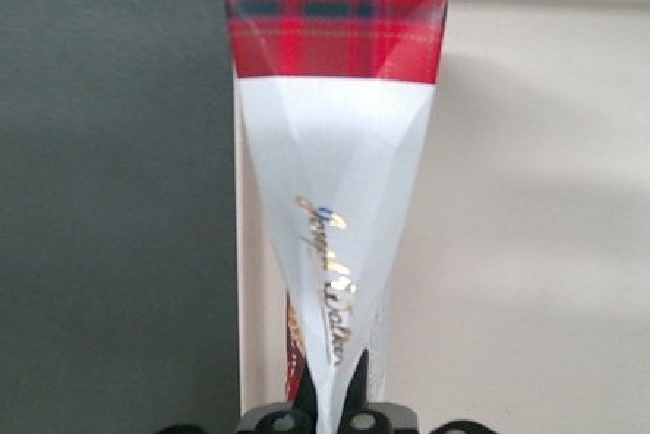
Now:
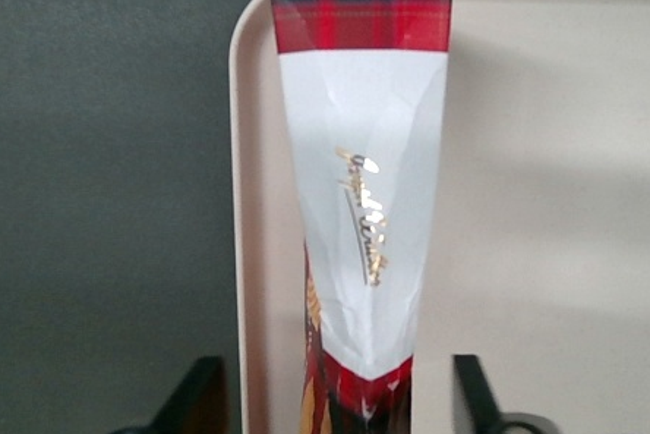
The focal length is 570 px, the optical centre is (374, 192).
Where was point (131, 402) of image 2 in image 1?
[141, 364]
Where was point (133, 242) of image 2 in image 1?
[146, 219]
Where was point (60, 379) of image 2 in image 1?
[78, 342]
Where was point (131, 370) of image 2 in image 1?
[142, 334]
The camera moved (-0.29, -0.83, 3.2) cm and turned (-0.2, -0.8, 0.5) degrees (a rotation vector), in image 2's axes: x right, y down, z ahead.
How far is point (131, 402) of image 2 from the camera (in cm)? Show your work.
In image 1: (141, 364)
Lens distortion: small
With the camera's turn undone = (141, 364) rotated by (0.2, 0.8, -0.5) degrees = (152, 363)
Parallax in y = 363 - 402 = -39 px
Pixels from centre = 363 - 192 = 171 px
Depth = (focal length * move down - pixels from centre * move ahead) / parallax = (570 * (-0.83) - 171 * 3.2) / (-39) = (-473.1 - 547.2) / (-39) = -1020.3 / (-39) = 26.2 cm
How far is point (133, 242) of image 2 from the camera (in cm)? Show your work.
In image 1: (146, 219)
Lens distortion: small
With the camera's turn undone = (146, 219) rotated by (0.2, 0.8, -0.5) degrees = (155, 219)
Parallax in y = 219 - 242 = -23 px
Pixels from centre = 219 - 192 = 27 px
Depth = (focal length * move down - pixels from centre * move ahead) / parallax = (570 * (-0.83) - 27 * 3.2) / (-23) = (-473.1 - 86.4) / (-23) = -559.5 / (-23) = 24.3 cm
